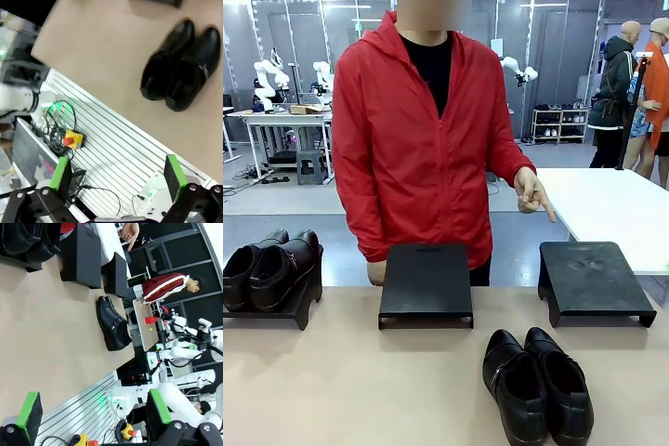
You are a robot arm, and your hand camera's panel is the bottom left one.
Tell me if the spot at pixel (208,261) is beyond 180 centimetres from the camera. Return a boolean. True
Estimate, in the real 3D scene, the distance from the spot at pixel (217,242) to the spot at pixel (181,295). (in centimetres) Roughly 156.3 centimetres
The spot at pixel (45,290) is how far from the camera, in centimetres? Roughly 57.3 centimetres
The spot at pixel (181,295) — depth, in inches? Roughly 166.4 inches
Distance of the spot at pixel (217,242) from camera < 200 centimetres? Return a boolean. False
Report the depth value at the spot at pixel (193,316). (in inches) Roughly 163.6 inches
